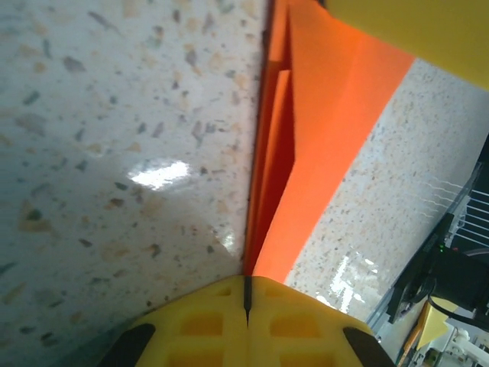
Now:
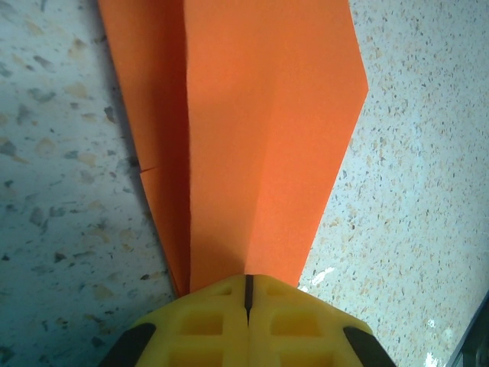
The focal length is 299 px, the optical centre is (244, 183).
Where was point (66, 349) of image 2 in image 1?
[191, 252]
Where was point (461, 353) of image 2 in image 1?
[393, 288]
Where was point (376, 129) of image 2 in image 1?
[411, 94]
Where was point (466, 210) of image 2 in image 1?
[434, 176]
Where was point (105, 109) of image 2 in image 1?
[262, 32]
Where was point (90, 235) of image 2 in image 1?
[226, 154]
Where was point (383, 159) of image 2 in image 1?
[406, 122]
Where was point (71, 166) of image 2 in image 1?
[228, 85]
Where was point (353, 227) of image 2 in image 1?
[373, 178]
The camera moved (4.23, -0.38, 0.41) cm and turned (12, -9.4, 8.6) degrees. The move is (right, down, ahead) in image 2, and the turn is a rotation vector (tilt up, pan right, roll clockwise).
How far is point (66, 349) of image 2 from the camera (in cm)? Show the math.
In image 1: (191, 252)
Lens distortion: small
Without the rotation = (191, 252) rotated by (-12, 9.4, -8.6) degrees = (255, 325)
Shift in x = 255 - 66 = 189 px
Pixels from centre = 255 - 244 = 11 px
Depth = (focal length × move right - pixels from centre × move ahead) / shift = (299 × 4.23 - 11 × 0.41) / 189 = (1264.77 - 4.51) / 189 = 1260.26 / 189 = 6.7 cm
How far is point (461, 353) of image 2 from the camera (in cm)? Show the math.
In image 1: (393, 288)
Lens distortion: small
Without the rotation = (393, 288) rotated by (-12, 9.4, -8.6) degrees = (504, 349)
Shift in x = 504 - 461 = 43 px
Pixels from centre = 504 - 244 = 260 px
Depth = (focal length × move right - pixels from centre × move ahead) / shift = (299 × 4.23 - 260 × 0.41) / 43 = (1264.77 - 106.6) / 43 = 1158.17 / 43 = 26.9 cm
